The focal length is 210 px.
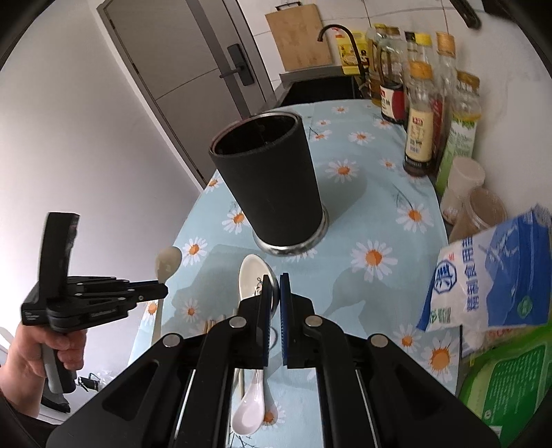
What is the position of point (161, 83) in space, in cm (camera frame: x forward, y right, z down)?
(105.4, -77.2, -100.1)

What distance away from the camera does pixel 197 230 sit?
15.37 inches

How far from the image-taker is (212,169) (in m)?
1.694

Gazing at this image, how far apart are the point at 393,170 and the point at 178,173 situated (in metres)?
1.732

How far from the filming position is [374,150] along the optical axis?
38.1cm

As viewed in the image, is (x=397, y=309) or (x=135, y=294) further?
(x=397, y=309)

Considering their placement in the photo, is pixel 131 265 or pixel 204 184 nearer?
pixel 131 265

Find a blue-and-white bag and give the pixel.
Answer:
[490,272]

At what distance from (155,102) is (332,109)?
4.471ft

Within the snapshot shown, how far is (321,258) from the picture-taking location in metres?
0.277

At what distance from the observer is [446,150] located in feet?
0.716

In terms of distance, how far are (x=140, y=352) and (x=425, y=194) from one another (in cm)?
54.0

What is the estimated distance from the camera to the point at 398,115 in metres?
0.396

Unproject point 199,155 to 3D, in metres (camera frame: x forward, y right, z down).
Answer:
(1.586, -0.606, -0.594)

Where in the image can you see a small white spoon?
(248, 410)

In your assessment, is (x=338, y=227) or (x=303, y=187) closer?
(x=303, y=187)

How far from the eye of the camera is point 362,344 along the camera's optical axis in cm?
7.0

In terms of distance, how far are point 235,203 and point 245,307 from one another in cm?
32.7

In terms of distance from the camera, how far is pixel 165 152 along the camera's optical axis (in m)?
1.489
